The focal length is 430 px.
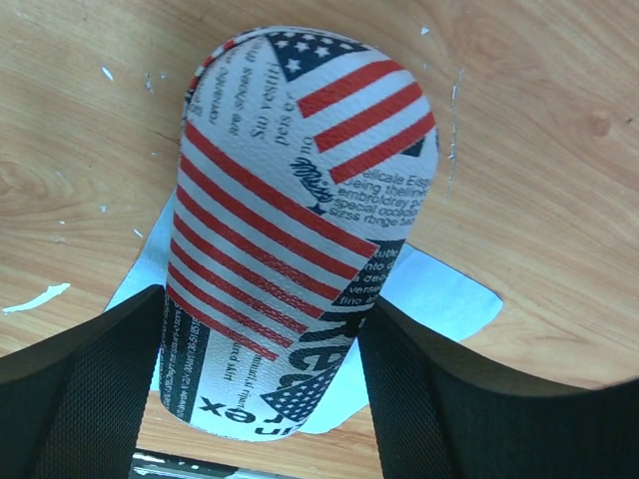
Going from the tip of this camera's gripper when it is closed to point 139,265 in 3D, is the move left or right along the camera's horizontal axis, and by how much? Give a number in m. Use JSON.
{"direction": "left", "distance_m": 0.044}

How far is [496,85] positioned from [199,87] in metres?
0.081

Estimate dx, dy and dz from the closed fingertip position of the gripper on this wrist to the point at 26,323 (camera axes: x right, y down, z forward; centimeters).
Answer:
(-9.9, 1.6, 1.7)

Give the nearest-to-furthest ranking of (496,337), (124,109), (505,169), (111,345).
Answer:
(111,345) → (124,109) → (505,169) → (496,337)

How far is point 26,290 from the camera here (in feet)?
0.503

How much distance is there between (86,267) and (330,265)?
9.8 centimetres

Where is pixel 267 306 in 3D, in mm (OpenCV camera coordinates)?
(-14, 18, 112)

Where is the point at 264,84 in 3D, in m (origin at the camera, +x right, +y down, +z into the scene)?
(-0.012, -0.032, 0.088)

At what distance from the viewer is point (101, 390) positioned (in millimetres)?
88

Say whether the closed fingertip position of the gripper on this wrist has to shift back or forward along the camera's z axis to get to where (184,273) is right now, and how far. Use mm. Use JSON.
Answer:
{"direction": "back", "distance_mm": 32}

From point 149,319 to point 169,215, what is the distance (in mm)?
36

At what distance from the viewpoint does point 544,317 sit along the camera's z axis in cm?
19.5

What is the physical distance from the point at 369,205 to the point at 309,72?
0.032 m

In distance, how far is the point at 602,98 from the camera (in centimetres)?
12.9

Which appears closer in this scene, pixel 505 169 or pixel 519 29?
pixel 519 29

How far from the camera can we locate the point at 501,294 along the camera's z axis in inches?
7.17

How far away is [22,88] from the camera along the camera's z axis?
106mm

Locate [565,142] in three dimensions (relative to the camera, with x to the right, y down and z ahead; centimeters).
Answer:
(7.4, -3.0, 13.8)

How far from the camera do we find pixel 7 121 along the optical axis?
0.365ft

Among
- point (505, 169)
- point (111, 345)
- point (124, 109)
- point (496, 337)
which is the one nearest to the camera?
point (111, 345)

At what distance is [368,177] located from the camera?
0.315 feet

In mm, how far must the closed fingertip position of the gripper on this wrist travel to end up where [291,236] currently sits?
53

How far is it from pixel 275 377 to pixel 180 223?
54 mm

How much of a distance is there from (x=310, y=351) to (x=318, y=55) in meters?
0.078

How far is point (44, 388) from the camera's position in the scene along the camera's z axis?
0.066 meters

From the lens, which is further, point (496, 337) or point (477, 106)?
point (496, 337)

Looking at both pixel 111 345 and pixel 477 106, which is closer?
pixel 111 345
